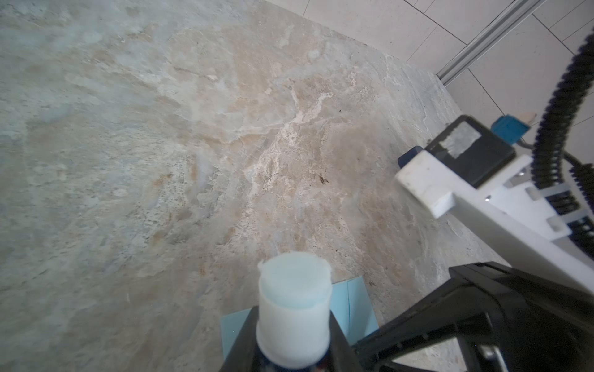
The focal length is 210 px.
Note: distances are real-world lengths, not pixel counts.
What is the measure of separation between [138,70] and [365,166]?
22.0cm

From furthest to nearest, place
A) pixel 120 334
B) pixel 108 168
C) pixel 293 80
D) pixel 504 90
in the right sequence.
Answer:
pixel 504 90 → pixel 293 80 → pixel 108 168 → pixel 120 334

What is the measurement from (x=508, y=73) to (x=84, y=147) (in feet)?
2.520

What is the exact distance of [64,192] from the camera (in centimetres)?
10.6

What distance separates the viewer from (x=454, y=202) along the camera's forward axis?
11.0cm

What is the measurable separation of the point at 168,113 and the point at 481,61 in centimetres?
73.0

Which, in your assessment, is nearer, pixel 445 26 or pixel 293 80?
pixel 293 80

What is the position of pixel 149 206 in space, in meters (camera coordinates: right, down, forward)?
(-0.079, 0.005, 0.120)

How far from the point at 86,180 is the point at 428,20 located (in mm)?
617

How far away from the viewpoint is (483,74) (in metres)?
0.517

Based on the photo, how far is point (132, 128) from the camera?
13.5 centimetres

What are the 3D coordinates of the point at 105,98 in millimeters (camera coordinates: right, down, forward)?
(-119, -61, 136)

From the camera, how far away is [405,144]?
298 mm

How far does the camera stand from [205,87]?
6.98 inches

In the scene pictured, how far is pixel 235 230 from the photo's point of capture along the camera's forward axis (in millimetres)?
136

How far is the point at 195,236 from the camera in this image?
0.124 metres

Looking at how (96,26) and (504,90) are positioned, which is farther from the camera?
(504,90)

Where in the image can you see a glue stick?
(294, 302)
